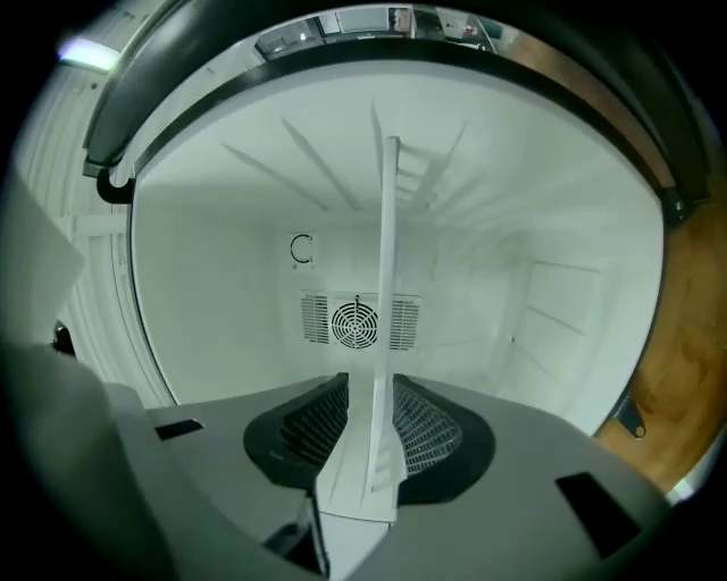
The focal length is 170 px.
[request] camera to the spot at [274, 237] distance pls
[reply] Approximately 25.8 cm
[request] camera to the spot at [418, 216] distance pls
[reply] Approximately 20.5 cm
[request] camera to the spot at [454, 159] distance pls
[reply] Approximately 7.9 cm
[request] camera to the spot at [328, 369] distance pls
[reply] Approximately 29.6 cm
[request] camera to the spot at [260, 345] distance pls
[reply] Approximately 24.9 cm
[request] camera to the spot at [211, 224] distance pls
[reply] Approximately 15.5 cm
